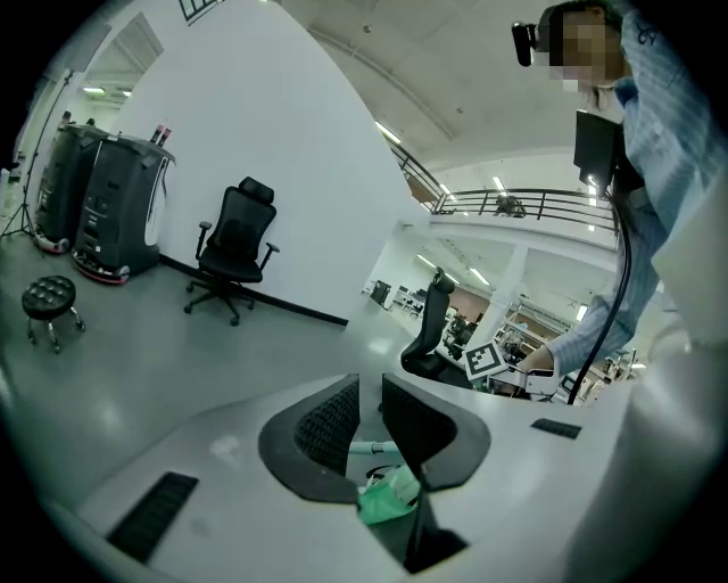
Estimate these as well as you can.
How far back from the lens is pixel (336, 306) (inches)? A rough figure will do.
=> 91 in
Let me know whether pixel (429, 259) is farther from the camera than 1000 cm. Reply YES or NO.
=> NO
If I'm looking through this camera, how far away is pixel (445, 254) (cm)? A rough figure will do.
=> 549 cm
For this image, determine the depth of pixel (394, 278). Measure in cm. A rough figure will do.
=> 577 cm
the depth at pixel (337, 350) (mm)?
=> 1806 mm
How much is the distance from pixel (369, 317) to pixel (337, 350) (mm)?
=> 1846 mm
